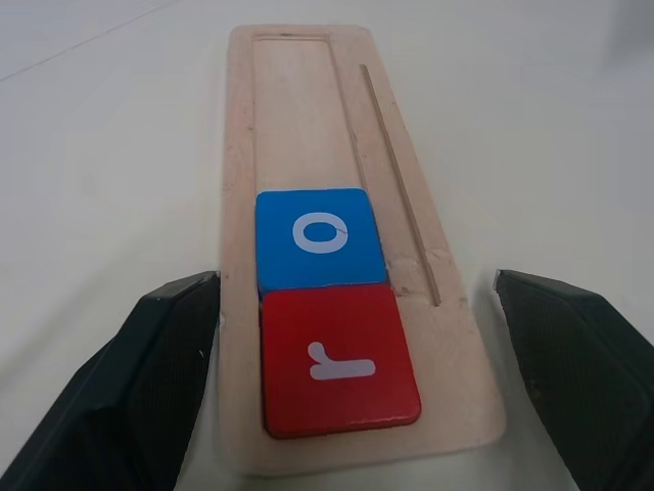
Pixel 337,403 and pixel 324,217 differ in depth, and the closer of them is pixel 337,403.
